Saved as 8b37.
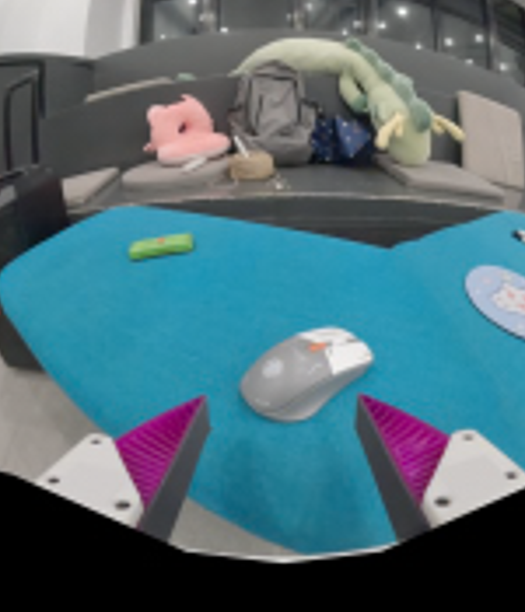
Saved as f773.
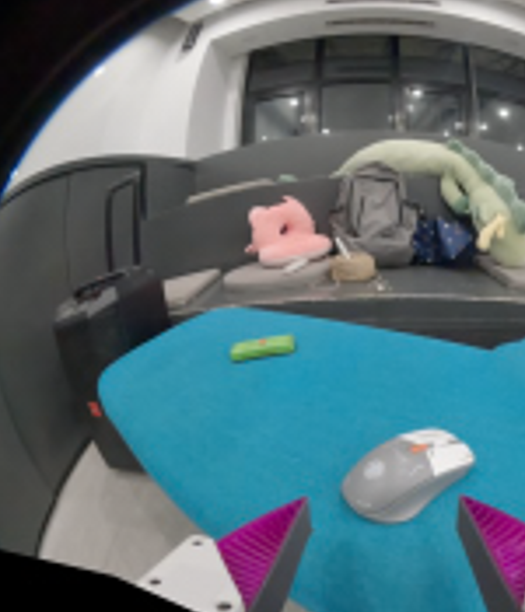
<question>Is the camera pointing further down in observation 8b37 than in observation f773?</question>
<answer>yes</answer>
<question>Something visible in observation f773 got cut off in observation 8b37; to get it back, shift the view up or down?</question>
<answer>up</answer>
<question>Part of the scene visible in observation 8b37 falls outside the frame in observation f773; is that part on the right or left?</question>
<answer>right</answer>
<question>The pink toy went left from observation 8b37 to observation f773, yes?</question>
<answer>no</answer>
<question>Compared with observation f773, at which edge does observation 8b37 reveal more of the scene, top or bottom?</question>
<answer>bottom</answer>
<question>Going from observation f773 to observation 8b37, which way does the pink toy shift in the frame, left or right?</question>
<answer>left</answer>
